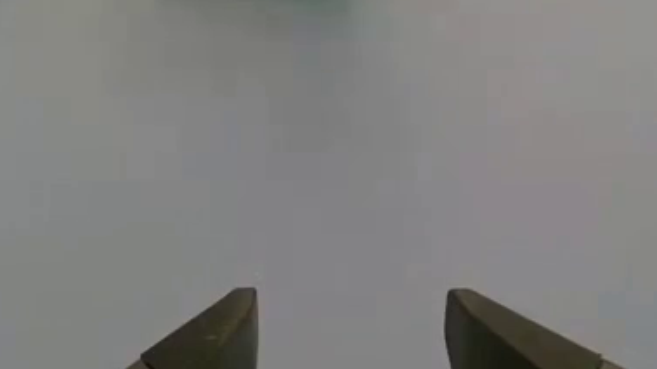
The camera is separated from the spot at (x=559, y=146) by 0.358 metres.
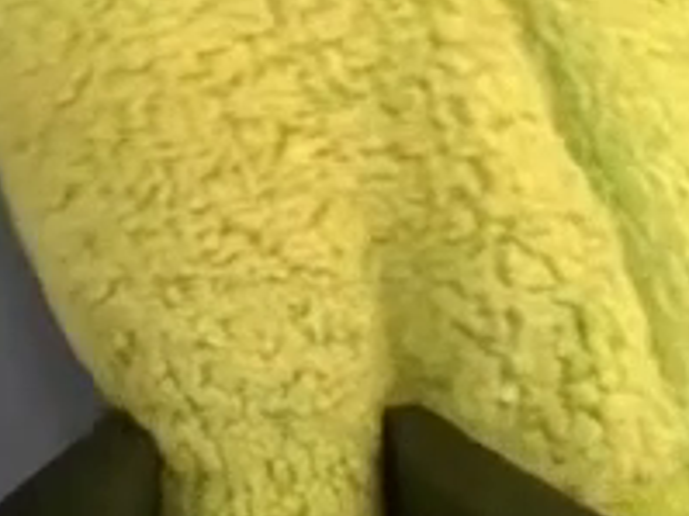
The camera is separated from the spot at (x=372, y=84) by 0.129 metres.
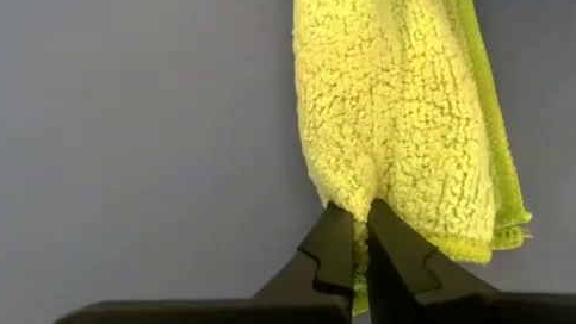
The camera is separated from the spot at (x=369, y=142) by 0.109 metres.
